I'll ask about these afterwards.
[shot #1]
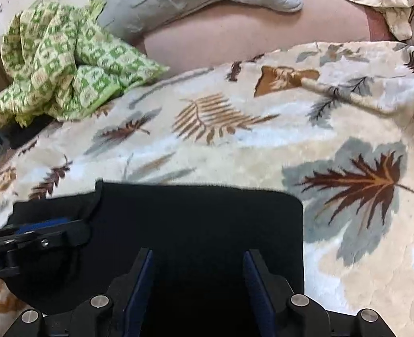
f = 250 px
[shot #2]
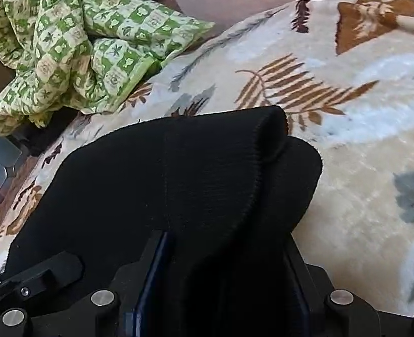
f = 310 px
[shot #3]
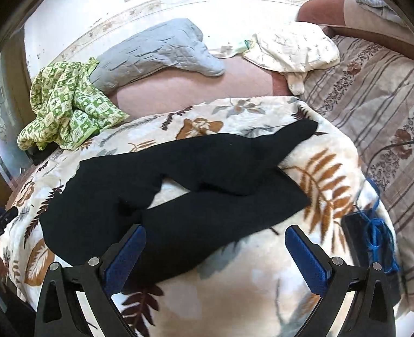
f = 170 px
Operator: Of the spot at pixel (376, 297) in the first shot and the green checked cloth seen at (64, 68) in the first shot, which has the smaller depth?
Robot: The spot at pixel (376, 297) in the first shot, by the look of it.
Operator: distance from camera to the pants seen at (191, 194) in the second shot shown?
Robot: The depth is 12.4 cm.
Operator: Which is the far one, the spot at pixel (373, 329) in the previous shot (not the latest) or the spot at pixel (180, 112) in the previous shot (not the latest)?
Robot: the spot at pixel (180, 112) in the previous shot (not the latest)
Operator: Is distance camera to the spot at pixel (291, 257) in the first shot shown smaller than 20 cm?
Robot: Yes
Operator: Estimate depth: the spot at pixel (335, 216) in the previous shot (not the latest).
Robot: That's 20.3 cm.
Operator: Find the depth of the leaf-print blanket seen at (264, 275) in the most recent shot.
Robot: About 14.6 cm from the camera.
